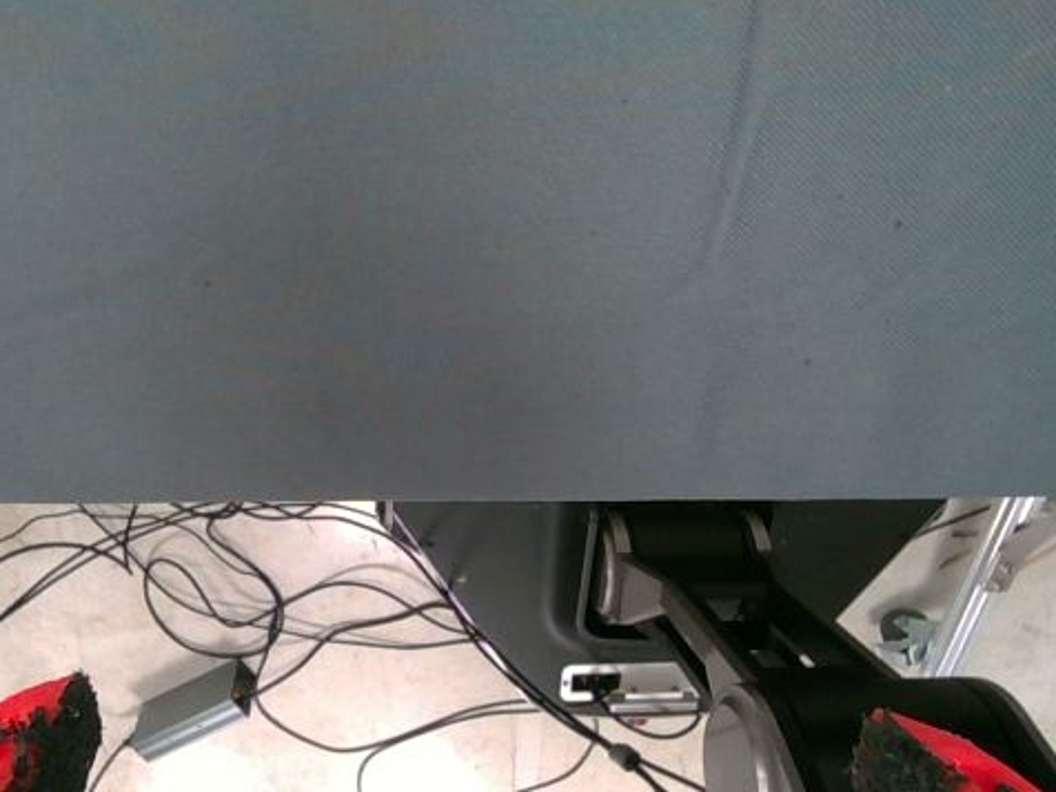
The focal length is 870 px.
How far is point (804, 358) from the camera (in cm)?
23.3
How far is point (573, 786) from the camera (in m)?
1.66
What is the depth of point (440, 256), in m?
0.22
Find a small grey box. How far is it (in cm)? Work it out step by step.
Location: (216, 697)
Endpoints: (131, 740), (253, 681)
Apparent span = √((253 - 131)² + (740 - 681)²) = 136 px
True span ≈ 23.5 cm
Distance from the camera = focal length × true span / apparent span = 870 × 23.5 / 136 = 150.3 cm
